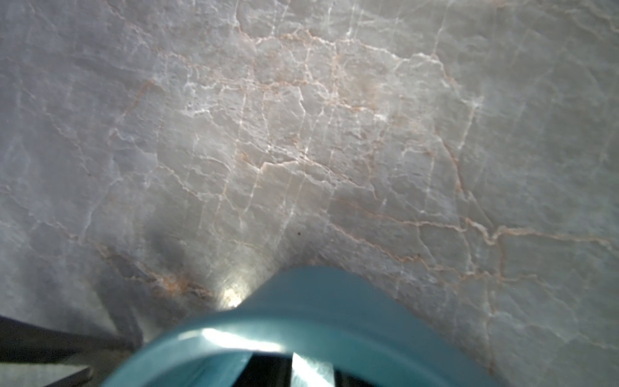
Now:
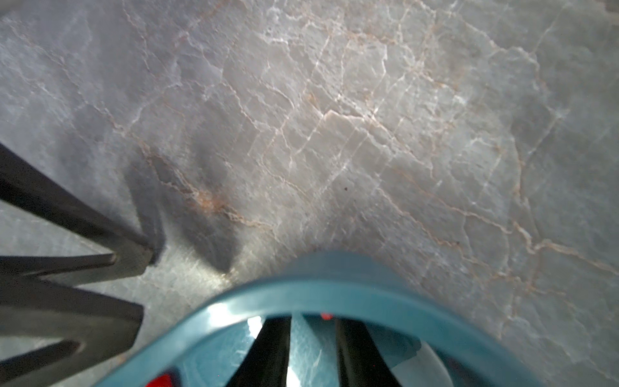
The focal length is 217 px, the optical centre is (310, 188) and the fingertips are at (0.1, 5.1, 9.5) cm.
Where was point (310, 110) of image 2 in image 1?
[246, 168]
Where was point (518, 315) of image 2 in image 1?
[498, 309]
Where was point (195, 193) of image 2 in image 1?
[160, 279]
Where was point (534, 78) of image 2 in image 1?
[441, 77]
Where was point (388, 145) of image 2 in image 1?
[327, 180]
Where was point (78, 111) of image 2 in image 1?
[32, 232]
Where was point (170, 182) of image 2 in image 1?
[133, 275]
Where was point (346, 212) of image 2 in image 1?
[306, 256]
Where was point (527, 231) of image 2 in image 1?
[480, 223]
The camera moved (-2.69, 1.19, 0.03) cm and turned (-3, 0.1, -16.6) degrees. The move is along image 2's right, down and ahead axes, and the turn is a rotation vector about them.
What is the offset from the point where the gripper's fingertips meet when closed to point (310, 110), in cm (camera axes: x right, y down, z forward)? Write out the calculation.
In image 1: (246, 168)
Lens distortion: small
With the camera's turn undone = (246, 168) rotated by (3, -0.1, 16.6) degrees = (255, 139)
Disparity in x = 255 - 310 = -55 px
Pixels from centre = 255 - 310 = -55 px
Depth = (focal length × move right - pixels from centre × move ahead) / disparity = (217 × (-2.69) - (-55) × 0.03) / (-55) = (-583.73 - (-1.65)) / (-55) = -582.08 / (-55) = 10.6 cm
Right of the camera ≈ 0.0 cm
Down from the camera ≈ -3.5 cm
Offset = (right, down, depth) - fingertips = (0.0, -3.5, 10.6) - (0.1, 5.1, 9.5) = (-0.1, -8.6, 1.1) cm
Would closing now pinch that exact spot? no
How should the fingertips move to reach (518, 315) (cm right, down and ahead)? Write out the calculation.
In image 1: (498, 309)
Lens distortion: small
With the camera's turn undone = (498, 309) rotated by (3, -0.1, 16.6) degrees = (452, 341)
Disparity in x = 452 - 518 = -66 px
Pixels from centre = 452 - 310 = 142 px
Depth = (focal length × move right - pixels from centre × move ahead) / disparity = (217 × (-2.69) - 142 × 0.03) / (-66) = (-583.73 - 4.26) / (-66) = -587.99 / (-66) = 8.9 cm
Right of the camera ≈ 8.6 cm
Down from the camera ≈ 4.9 cm
Offset = (right, down, depth) - fingertips = (8.6, 4.9, 8.9) - (0.1, 5.1, 9.5) = (8.5, -0.2, -0.6) cm
Would closing now pinch that exact spot? no
